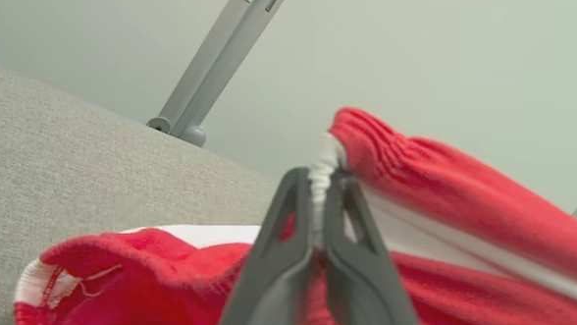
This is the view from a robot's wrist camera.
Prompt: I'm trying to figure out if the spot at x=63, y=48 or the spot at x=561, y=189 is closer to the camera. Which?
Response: the spot at x=63, y=48

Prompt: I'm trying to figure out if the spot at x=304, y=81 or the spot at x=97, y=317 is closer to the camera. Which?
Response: the spot at x=97, y=317

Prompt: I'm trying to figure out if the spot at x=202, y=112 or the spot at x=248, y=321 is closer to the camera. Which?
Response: the spot at x=248, y=321

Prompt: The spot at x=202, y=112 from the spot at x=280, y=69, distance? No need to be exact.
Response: 13 centimetres

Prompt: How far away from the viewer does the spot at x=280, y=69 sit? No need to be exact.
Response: 69 centimetres

